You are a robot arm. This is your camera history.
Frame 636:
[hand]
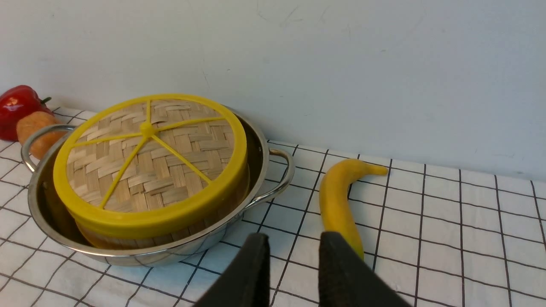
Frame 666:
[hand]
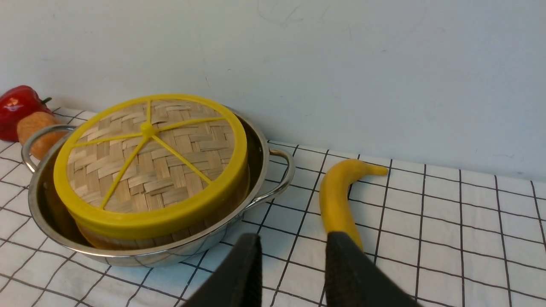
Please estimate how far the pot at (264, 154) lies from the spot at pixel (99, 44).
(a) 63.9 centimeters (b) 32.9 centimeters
b
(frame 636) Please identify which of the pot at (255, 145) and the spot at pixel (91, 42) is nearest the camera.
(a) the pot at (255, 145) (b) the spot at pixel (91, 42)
a
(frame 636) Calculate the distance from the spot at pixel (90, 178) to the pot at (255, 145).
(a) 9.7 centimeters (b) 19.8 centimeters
b
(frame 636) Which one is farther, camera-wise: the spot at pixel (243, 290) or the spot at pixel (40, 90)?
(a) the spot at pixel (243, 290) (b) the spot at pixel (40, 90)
b
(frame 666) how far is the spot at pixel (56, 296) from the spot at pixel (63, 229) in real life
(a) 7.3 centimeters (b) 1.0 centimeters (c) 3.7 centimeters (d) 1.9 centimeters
a
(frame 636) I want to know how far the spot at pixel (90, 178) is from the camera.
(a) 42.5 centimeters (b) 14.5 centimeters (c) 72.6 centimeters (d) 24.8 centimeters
a
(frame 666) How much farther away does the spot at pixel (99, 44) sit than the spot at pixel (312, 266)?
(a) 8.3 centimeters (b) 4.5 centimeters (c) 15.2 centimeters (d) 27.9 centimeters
c
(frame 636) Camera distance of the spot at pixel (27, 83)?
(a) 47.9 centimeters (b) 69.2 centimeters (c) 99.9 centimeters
b
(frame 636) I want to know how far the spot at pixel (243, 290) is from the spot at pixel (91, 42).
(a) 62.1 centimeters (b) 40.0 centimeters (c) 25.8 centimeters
a
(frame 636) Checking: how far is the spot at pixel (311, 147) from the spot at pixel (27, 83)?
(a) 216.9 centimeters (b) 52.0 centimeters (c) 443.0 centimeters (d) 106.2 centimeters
b
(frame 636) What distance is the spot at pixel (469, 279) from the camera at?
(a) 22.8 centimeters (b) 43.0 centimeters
b
